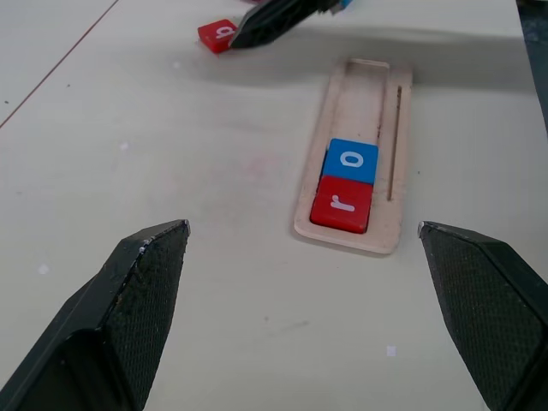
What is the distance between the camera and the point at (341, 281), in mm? Depth: 176 millimeters.
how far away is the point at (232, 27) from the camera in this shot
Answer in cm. Roughly 28.4 centimeters from the viewpoint.
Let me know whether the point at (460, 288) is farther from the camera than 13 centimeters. No.
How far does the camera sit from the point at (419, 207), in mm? 198 millimeters or so.
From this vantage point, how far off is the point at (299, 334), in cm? Approximately 16.1 centimeters.
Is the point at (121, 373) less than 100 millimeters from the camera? Yes.
